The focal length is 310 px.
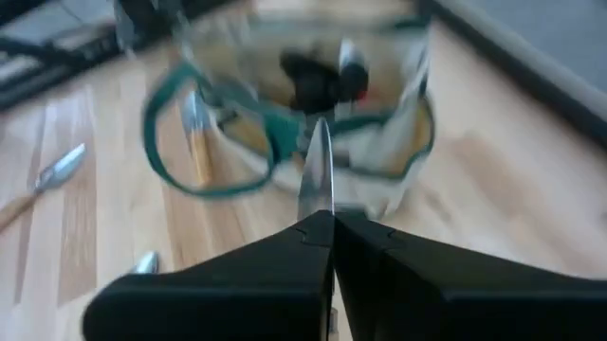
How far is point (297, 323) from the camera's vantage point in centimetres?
3.7

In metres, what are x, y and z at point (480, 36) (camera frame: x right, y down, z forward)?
(0.203, -0.156, 0.354)

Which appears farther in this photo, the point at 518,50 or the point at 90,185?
the point at 90,185

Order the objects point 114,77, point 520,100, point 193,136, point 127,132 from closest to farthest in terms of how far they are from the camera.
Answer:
point 520,100 → point 193,136 → point 127,132 → point 114,77

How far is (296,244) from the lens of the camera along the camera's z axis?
6.4 cm

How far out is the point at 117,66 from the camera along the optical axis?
52.6 centimetres

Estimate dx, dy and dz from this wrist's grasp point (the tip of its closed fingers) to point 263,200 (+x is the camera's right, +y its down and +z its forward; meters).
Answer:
(-0.054, 0.012, 0.220)

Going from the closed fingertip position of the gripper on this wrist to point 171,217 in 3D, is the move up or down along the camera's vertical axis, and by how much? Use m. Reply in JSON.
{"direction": "down", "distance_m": 0.032}

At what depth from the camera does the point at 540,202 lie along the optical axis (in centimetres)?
26.3

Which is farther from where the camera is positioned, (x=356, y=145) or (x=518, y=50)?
(x=518, y=50)

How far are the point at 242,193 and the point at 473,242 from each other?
0.23m

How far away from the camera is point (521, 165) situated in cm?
28.2

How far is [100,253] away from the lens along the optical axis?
1.121 feet

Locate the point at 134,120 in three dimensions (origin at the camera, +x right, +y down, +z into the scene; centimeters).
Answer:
(-24.5, -7.4, 44.4)

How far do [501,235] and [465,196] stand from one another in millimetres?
43

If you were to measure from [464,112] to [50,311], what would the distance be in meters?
0.48

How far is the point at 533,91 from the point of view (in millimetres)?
309

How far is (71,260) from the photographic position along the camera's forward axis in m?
0.35

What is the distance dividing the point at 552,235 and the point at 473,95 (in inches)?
6.26

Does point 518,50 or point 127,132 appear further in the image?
point 127,132

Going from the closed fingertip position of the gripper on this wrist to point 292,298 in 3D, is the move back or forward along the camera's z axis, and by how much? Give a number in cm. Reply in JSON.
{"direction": "back", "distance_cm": 7.3}

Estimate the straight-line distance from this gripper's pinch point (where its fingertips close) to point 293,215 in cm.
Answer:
20.6

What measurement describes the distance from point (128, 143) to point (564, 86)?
0.51m

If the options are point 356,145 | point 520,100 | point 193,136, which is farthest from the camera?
point 193,136

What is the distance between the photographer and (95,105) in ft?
1.59

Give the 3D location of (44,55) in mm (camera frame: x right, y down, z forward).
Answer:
(-422, -190, 499)

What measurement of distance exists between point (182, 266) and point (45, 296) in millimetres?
161
